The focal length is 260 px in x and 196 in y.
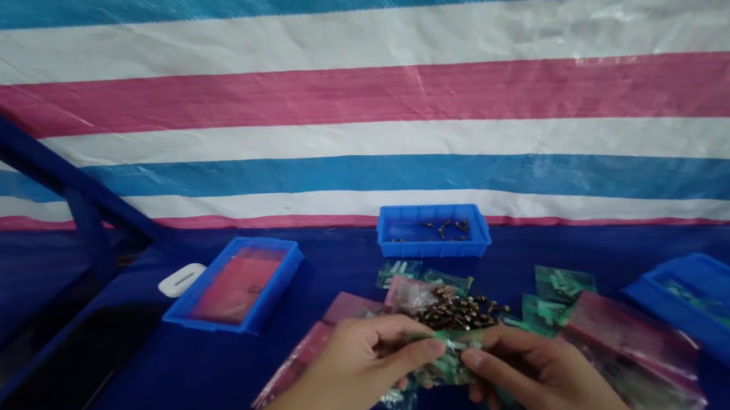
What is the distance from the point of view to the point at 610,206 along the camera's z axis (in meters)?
0.349

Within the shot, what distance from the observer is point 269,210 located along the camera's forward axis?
44.9 cm

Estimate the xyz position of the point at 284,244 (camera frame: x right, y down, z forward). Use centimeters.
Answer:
(-11.2, 7.4, 36.9)

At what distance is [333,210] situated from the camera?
0.435m

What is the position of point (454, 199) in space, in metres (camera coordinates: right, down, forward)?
(0.142, -0.011, 0.403)

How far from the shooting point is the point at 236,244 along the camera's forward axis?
382mm

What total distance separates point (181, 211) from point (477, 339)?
49.5 centimetres

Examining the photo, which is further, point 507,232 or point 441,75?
point 507,232

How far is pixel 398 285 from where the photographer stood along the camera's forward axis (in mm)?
310

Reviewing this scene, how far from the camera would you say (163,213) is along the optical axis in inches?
18.28

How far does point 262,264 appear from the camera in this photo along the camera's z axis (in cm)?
35.3

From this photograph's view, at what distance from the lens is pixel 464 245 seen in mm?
337

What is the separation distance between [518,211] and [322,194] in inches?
12.19

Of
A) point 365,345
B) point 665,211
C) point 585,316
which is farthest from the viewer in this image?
point 665,211

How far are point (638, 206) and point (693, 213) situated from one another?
0.095 metres

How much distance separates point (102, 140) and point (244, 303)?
333 mm

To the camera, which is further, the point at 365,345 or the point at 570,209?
the point at 570,209

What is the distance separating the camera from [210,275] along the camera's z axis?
1.114ft

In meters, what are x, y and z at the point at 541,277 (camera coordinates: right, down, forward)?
(0.229, 0.125, 0.317)

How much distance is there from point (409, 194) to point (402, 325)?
252mm

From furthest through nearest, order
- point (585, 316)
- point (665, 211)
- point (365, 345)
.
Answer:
point (665, 211) > point (585, 316) > point (365, 345)

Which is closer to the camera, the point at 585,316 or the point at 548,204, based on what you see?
the point at 585,316

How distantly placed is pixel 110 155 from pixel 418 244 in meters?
0.447
